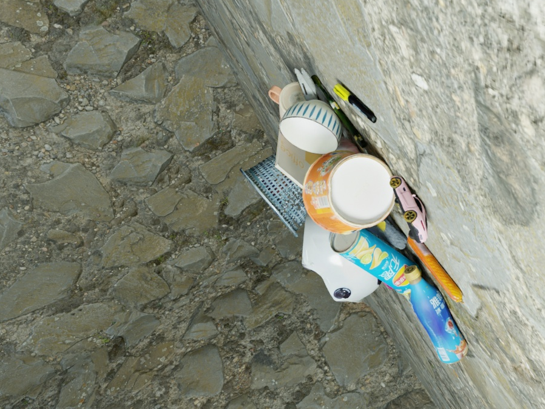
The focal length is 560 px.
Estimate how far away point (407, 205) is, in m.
0.84
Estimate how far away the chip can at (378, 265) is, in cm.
109.1
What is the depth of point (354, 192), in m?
0.89
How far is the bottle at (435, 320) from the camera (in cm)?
111.0
